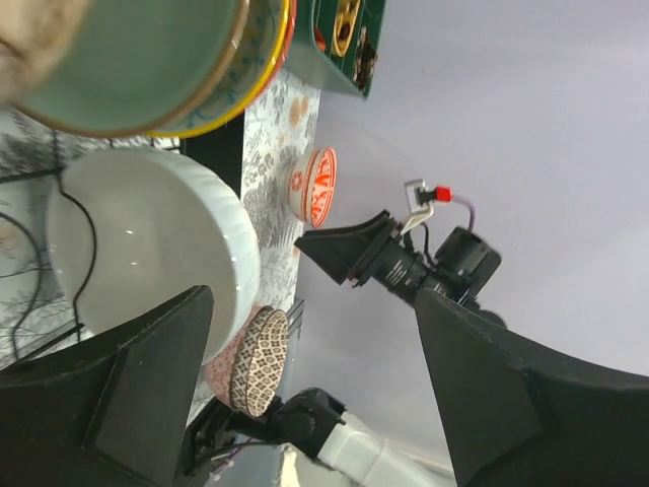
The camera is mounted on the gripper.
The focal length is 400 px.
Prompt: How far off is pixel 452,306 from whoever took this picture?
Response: 118 millimetres.

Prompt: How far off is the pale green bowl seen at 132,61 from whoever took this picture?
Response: 149 millimetres.

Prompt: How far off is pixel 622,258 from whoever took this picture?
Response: 615 millimetres.

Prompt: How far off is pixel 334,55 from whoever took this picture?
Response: 466 millimetres.

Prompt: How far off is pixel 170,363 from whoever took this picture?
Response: 111 millimetres.

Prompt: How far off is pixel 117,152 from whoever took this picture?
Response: 178 millimetres.

